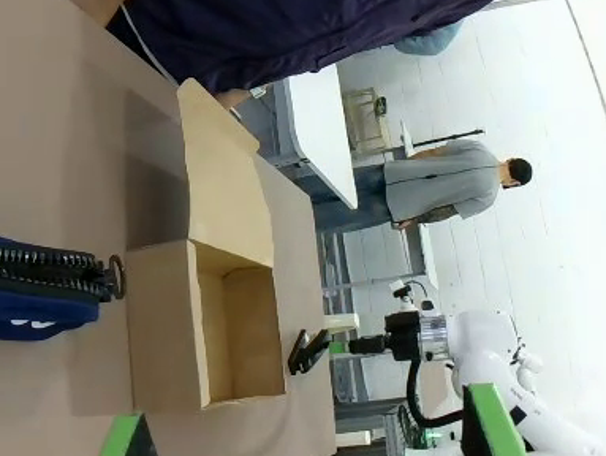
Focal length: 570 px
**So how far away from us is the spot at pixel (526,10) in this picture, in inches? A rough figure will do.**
It's 178 in away.

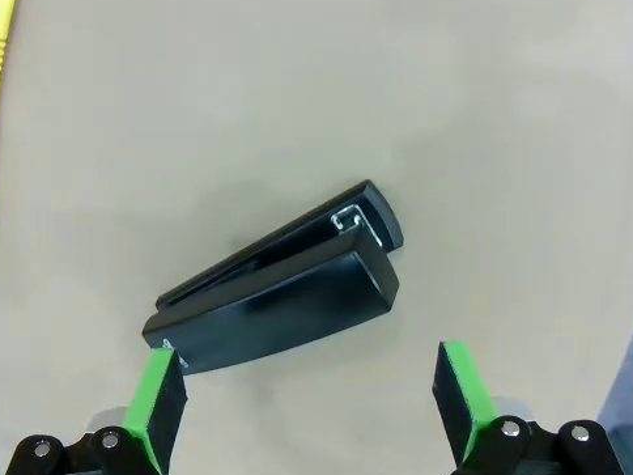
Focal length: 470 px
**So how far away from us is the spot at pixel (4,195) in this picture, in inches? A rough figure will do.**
It's 8 in away.

